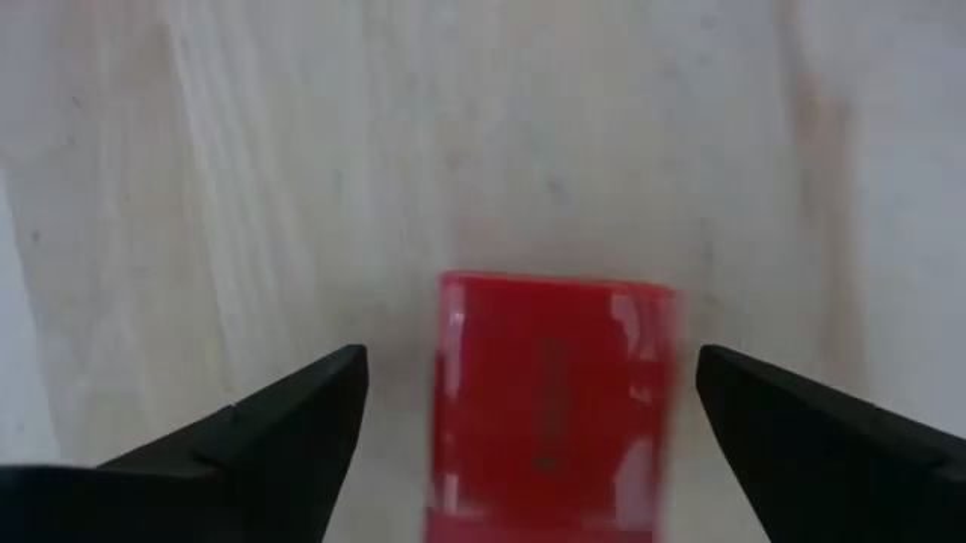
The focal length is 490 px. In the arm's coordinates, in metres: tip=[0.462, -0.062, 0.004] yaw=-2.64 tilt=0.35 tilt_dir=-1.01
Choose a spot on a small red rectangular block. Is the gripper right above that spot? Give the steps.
Small red rectangular block: at (551, 398)
Going straight down, the gripper lands at: (532, 361)
Offset right in the picture ≈ 0.003 m
Offset up in the picture ≈ -0.004 m
Picture right, in the arm's axes = (cos(yaw), sin(yaw)) = (cos(-2.64), sin(-2.64)) = (-0.877, -0.481)
Picture up, in the arm's axes = (-sin(yaw), cos(yaw)) = (0.481, -0.877)
Move = offset right · picture right + offset up · picture up = 0.003 · (-0.877, -0.481) + (-0.004) · (0.481, -0.877) = (-0.005, 0.002) m
Goal = tip + move = (0.462, -0.062) + (-0.005, 0.002) = (0.457, -0.060) m
Distance to move = √((-0.005)² + 0.002²) = 0.005 m
Lined up (within 0.02 m)? 0.005 < 0.02, so yes
